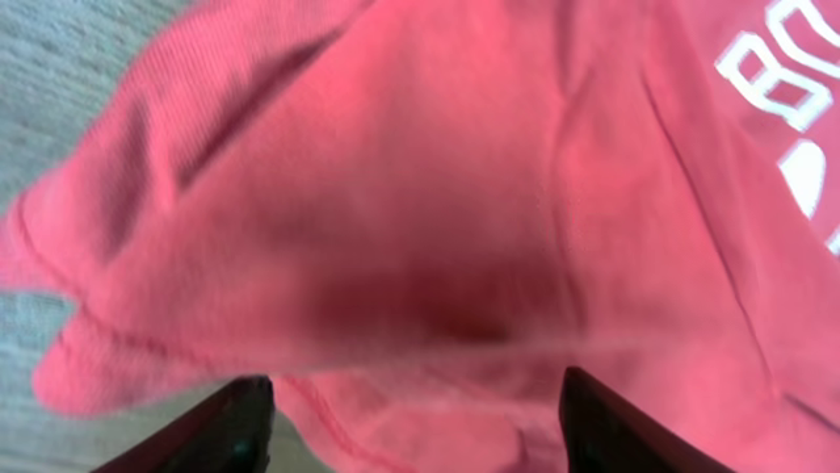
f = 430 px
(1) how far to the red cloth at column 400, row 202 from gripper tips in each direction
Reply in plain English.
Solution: Move the gripper 0.5 cm left, 2.8 cm up and 4.1 cm forward.
